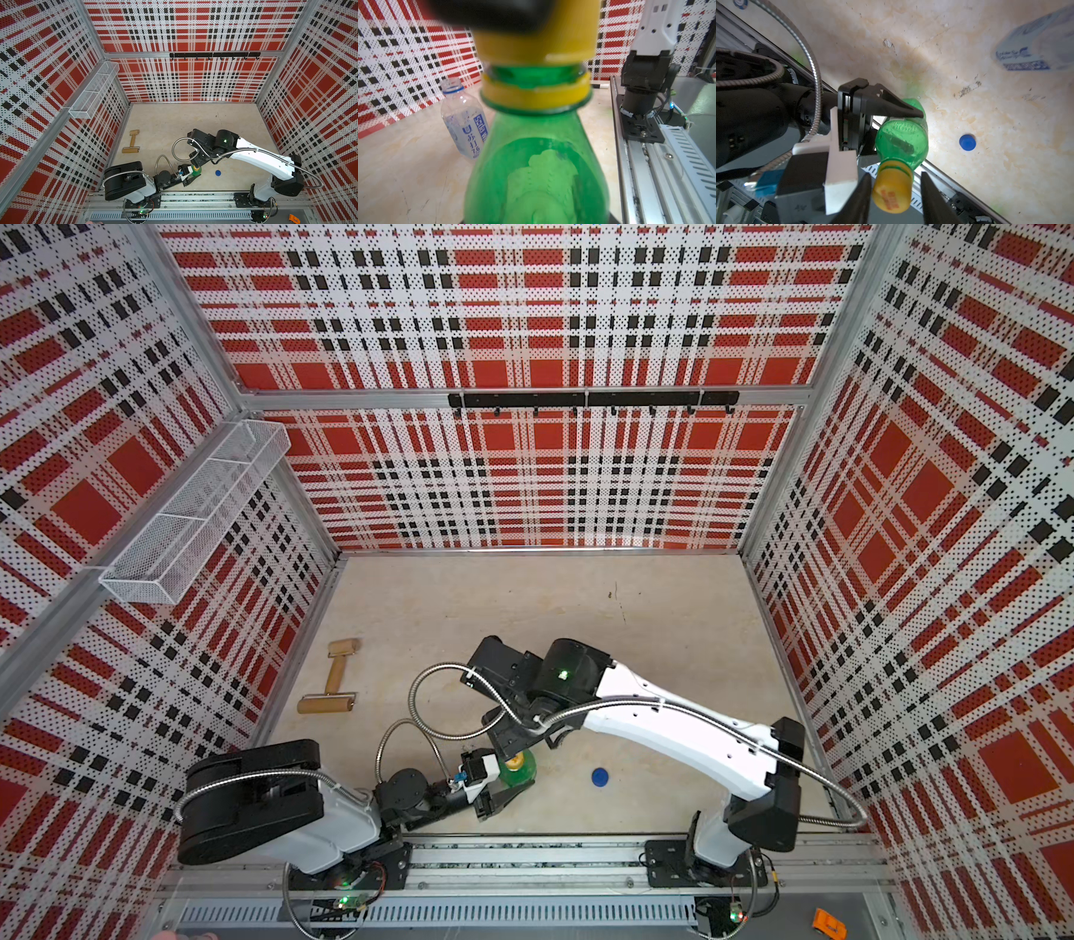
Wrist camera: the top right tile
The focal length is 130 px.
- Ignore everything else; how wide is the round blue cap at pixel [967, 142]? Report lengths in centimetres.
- 3 cm
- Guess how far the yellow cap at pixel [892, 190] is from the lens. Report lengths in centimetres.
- 9 cm
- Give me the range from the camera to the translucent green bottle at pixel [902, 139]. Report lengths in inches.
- 5 in
